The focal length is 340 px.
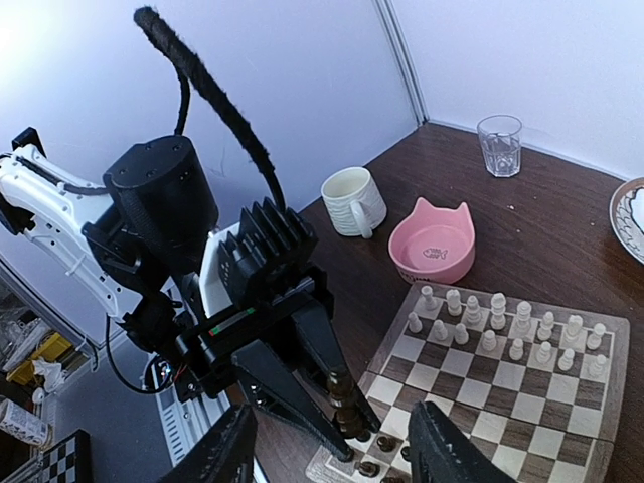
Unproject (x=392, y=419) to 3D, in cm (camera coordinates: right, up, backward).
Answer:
(7.0, -19.1, -32.2)

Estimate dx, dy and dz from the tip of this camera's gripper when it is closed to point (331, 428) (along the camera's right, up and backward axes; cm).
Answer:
(0.1, -4.1, -6.2)

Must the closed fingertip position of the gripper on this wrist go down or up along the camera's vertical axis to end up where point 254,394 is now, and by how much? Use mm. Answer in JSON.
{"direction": "down", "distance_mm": 39}

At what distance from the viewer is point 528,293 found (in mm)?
385

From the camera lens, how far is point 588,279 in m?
0.35

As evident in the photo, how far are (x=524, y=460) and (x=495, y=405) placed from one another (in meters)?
0.07

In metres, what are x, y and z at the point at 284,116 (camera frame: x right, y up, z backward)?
(-0.090, 0.259, -0.690)

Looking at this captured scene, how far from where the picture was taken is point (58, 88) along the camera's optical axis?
0.43 meters

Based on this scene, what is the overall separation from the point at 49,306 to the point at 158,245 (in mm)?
619

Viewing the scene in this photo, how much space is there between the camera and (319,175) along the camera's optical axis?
2.596ft

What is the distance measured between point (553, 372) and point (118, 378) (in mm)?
723

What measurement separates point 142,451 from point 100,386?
9.14 inches

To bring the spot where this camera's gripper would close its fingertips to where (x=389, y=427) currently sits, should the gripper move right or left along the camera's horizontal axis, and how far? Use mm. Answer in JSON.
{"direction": "right", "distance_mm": 64}

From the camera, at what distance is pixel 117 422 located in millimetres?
474

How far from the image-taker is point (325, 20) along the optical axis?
2.108ft

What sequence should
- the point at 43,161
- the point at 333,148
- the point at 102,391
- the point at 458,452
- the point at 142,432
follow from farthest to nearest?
the point at 333,148, the point at 102,391, the point at 142,432, the point at 43,161, the point at 458,452

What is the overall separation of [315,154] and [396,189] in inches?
8.65

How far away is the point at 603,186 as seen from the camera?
0.44 metres

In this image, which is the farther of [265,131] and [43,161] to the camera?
[265,131]

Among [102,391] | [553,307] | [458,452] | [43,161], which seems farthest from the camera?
[102,391]

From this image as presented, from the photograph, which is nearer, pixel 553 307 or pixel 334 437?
pixel 334 437

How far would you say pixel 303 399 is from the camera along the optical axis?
159 millimetres

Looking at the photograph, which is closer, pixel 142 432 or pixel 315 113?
pixel 142 432

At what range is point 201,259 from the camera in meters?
0.22

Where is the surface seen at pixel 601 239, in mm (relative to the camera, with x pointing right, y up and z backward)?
(395, -2, -382)

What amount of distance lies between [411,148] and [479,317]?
1.598 ft

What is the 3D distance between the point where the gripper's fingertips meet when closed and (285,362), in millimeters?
109
